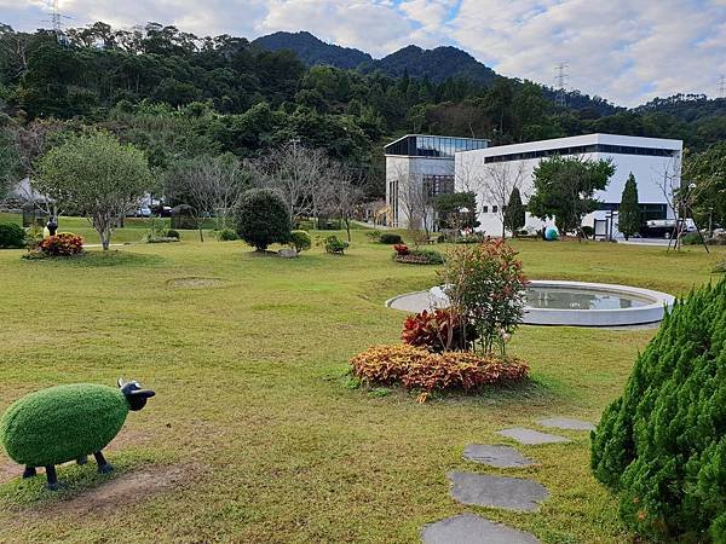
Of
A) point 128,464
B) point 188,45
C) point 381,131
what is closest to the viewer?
point 128,464

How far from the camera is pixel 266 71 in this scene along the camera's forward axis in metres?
73.6

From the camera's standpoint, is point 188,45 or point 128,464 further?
point 188,45

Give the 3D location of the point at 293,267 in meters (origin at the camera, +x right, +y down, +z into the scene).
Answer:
(-2.09, -0.13, 17.59)

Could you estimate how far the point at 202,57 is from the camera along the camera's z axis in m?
72.6

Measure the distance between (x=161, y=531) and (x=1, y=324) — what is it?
710cm

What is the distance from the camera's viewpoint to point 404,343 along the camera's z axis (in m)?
6.74

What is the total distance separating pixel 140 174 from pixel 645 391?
58.2ft

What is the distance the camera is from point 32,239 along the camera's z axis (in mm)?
18531

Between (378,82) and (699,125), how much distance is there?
1513 inches

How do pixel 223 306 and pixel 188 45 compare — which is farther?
pixel 188 45

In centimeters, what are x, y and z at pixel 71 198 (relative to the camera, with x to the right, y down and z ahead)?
(-882, -222, 1773)

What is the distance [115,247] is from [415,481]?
66.5 ft

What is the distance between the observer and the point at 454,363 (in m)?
5.87

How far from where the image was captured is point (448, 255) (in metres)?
6.85

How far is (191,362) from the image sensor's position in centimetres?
667

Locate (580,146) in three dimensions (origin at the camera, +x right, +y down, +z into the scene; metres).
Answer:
(15.84, -9.13, 42.69)

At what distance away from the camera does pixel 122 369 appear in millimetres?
6230

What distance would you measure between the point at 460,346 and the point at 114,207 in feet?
48.7

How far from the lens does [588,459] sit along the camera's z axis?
3.68 meters

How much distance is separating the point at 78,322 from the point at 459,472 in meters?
7.17

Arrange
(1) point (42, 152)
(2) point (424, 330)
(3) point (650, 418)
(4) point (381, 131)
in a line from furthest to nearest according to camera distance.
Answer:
1. (4) point (381, 131)
2. (1) point (42, 152)
3. (2) point (424, 330)
4. (3) point (650, 418)

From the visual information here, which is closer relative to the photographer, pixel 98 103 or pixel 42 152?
pixel 42 152
